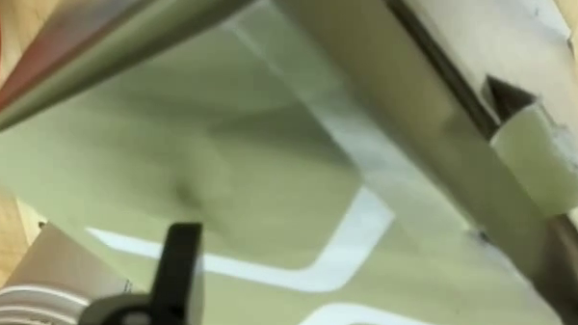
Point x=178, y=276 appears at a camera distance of 5.0 inches.
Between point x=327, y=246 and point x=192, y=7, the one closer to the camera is point x=192, y=7.
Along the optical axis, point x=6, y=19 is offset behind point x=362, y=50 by 8.3 inches.
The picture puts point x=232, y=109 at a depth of 5.3 inches.
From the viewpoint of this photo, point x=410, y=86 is 5.4 inches away.
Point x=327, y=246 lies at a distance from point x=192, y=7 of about 2.4 inches.
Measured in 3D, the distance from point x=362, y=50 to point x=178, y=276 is 2.1 inches.
